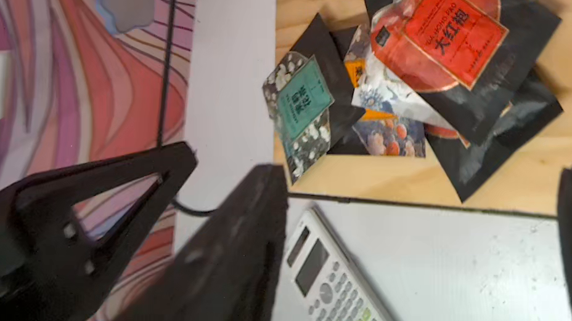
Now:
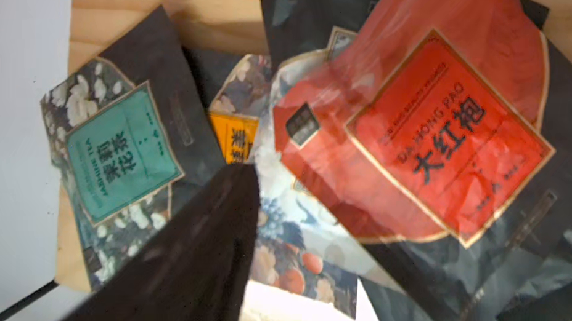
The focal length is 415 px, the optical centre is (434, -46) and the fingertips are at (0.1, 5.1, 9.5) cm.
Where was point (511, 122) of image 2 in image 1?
[483, 18]
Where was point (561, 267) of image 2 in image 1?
[530, 103]
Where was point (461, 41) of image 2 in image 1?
out of view
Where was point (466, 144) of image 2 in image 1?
[460, 32]
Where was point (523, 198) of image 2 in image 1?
[496, 58]
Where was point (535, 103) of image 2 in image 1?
[495, 7]
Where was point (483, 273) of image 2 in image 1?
[482, 104]
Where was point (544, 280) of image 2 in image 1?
[521, 112]
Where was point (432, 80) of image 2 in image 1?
[439, 3]
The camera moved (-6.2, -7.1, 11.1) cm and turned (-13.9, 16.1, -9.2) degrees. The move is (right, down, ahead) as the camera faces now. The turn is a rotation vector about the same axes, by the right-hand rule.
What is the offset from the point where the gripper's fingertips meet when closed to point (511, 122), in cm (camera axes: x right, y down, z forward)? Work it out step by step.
Same point in image 1: (483, 18)
Lens distortion: small
With the camera's turn undone = (483, 18) rotated by (13.9, -16.1, 9.2) degrees = (363, -86)
Disparity in y = -86 - 122 = -208 px
Pixels from centre = -86 - (-46) = -40 px
Depth = (focal length * move down - pixels from centre * move ahead) / disparity = (415 * (-7.1) - (-40) * 11.1) / (-208) = (-2946.5 - (-444)) / (-208) = -2502.5 / (-208) = 12.0 cm
Right of the camera ~ 2.2 cm
Down from the camera ~ 4.6 cm
Offset = (right, down, depth) - fingertips = (2.2, 4.6, 12.0) - (0.1, 5.1, 9.5) = (2.1, -0.5, 2.5) cm
Between the fingers? no
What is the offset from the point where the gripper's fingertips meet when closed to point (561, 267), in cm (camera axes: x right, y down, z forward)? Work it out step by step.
Same point in image 1: (530, 103)
Lens distortion: small
With the camera's turn undone = (530, 103) rotated by (13.9, -16.1, 9.2) degrees = (394, -2)
Disparity in y = -2 - 267 = -269 px
Pixels from centre = -2 - (-46) = 44 px
Depth = (focal length * move down - pixels from centre * move ahead) / disparity = (415 * (-7.1) - 44 * 11.1) / (-269) = (-2946.5 - 488.4) / (-269) = -3434.9 / (-269) = 12.8 cm
Right of the camera ~ 3.9 cm
Down from the camera ~ 9.0 cm
Offset = (right, down, depth) - fingertips = (3.9, 9.0, 12.8) - (0.1, 5.1, 9.5) = (3.8, 3.9, 3.3) cm
Between the fingers? no
